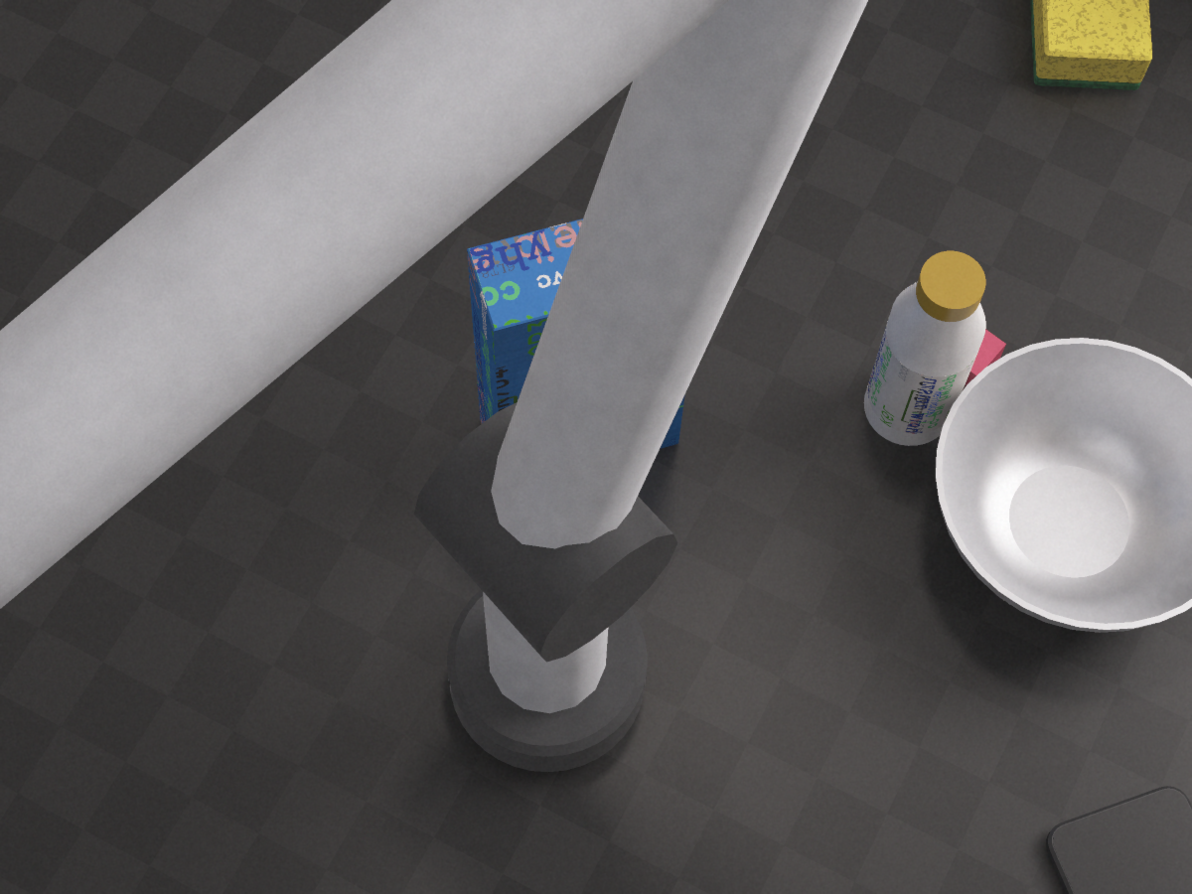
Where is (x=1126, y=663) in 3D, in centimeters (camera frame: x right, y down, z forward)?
(25.9, 10.6, 104.8)

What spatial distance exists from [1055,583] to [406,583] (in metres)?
0.32

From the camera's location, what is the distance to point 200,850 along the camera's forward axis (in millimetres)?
1003

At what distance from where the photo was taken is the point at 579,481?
2.564 ft

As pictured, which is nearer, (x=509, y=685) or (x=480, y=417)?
(x=509, y=685)

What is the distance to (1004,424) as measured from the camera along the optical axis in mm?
1076

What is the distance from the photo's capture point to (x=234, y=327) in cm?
54.0

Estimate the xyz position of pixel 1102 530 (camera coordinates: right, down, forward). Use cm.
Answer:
(25.3, 4.2, 107.1)

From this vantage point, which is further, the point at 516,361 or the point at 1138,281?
the point at 1138,281

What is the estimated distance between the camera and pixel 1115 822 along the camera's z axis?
100.7 cm

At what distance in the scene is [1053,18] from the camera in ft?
3.81

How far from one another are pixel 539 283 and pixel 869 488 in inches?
9.67

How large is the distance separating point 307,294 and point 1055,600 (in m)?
0.60

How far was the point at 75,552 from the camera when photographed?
106.1cm

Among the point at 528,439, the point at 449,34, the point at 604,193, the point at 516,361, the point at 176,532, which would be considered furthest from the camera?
the point at 176,532

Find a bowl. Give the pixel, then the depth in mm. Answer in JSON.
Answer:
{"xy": [1074, 483], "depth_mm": 1081}

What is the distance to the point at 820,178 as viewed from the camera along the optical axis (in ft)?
3.79

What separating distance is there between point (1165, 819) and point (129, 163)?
0.63m
